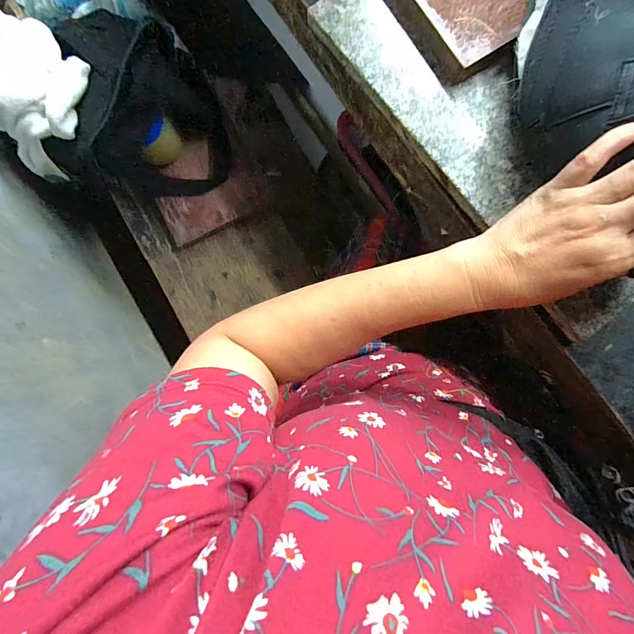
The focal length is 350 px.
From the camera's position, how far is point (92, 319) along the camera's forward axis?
59.8 cm

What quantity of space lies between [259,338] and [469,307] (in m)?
0.161

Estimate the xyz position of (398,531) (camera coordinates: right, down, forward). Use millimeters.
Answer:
(43, 108, 188)

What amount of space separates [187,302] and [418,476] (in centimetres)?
49.1

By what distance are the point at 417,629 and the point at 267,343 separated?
188 mm

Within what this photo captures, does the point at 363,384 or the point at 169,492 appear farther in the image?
the point at 363,384

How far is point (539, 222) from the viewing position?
22.7 cm

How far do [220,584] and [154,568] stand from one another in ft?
0.083

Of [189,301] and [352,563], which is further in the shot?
[189,301]

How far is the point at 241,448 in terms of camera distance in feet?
0.679

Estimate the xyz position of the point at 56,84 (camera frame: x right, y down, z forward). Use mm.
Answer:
(-334, -302, 459)

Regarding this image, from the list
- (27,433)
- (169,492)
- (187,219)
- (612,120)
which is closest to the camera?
(169,492)

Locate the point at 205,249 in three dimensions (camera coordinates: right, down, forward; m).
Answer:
(-0.188, -0.120, 0.614)

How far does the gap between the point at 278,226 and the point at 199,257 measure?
0.477 feet

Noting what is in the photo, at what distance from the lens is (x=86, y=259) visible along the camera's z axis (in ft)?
2.170

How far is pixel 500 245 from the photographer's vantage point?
239 millimetres

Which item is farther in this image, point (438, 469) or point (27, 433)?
point (27, 433)

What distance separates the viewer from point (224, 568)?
0.151 m

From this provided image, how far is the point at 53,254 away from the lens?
0.590 meters

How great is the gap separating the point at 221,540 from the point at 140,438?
7.3cm

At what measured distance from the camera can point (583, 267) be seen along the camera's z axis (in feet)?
0.706

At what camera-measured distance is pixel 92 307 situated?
61.2 cm

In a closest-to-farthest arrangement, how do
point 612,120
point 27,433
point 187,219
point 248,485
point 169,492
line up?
point 169,492 → point 248,485 → point 612,120 → point 27,433 → point 187,219
